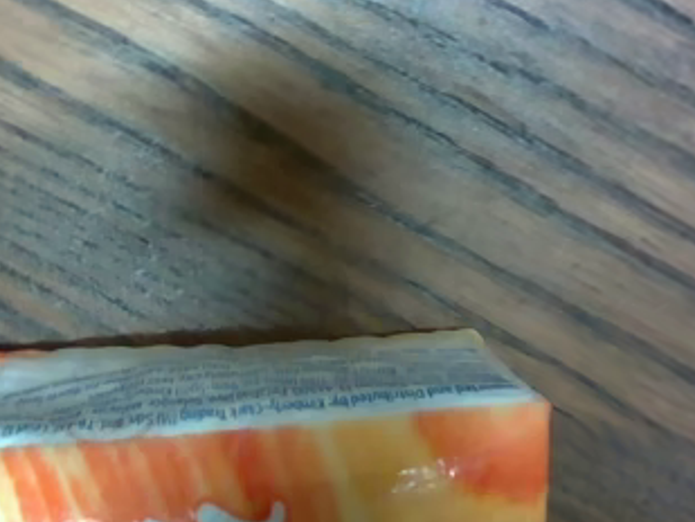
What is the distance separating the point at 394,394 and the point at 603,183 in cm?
4.4

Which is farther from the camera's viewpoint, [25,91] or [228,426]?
[25,91]

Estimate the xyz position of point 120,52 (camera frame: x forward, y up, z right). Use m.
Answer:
(0.091, 0.027, -0.029)

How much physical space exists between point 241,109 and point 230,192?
0.035 ft

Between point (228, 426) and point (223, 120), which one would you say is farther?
point (223, 120)

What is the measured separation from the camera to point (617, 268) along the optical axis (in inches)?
3.96

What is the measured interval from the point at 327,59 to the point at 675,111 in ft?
0.140

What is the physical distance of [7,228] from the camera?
3.64 inches

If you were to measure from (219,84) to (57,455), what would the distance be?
52 millimetres

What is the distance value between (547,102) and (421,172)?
0.056 feet

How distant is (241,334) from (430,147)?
3.4cm

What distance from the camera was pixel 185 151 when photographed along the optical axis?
9.3 cm

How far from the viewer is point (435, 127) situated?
9.6 cm

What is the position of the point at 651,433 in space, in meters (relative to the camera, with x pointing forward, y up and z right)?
(0.104, -0.022, 0.039)

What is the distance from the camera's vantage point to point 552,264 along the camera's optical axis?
3.92 inches

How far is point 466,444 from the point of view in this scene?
2.73 inches

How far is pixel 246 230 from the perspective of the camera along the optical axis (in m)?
0.096

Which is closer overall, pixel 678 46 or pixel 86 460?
pixel 86 460

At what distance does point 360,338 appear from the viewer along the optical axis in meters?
0.098

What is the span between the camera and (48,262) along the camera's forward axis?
9.4 centimetres

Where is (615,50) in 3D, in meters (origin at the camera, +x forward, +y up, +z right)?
(0.097, 0.025, 0.031)
